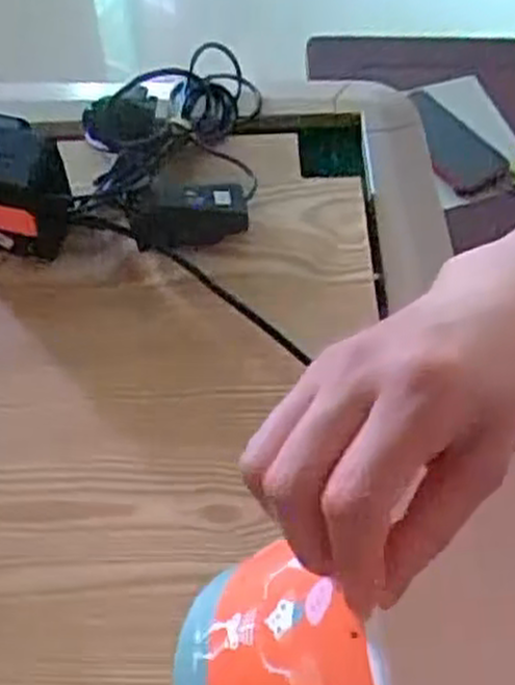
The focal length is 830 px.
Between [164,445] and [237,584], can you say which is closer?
[237,584]

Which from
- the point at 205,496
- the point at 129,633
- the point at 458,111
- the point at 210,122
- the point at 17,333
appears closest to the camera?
the point at 129,633

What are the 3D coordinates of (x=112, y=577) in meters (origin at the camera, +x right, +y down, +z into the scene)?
(-0.081, 0.130, 0.447)

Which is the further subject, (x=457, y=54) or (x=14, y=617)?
(x=457, y=54)

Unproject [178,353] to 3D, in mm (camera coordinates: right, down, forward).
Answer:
(-50, 8, 521)

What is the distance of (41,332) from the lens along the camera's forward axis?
53.4 centimetres

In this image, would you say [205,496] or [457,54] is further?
[457,54]

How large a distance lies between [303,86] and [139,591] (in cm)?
39.7

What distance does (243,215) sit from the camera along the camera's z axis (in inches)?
22.85

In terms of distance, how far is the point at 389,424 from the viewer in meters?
0.232

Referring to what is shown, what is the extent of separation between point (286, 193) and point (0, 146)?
192 millimetres

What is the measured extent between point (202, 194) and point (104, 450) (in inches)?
7.08

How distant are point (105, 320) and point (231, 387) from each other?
3.81 inches

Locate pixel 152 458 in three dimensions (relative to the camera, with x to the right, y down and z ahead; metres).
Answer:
(-0.062, 0.069, 0.483)

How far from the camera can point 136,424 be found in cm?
49.6

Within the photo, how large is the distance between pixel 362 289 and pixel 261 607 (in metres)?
0.292

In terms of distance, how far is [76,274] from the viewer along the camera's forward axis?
553 millimetres

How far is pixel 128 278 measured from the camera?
1.821ft

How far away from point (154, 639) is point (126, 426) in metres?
0.130

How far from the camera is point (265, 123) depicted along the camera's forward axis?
63.3 centimetres

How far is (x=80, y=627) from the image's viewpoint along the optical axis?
43.1 centimetres

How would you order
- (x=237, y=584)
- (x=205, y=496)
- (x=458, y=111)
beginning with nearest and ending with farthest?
(x=237, y=584) < (x=205, y=496) < (x=458, y=111)

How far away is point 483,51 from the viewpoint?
3.834ft
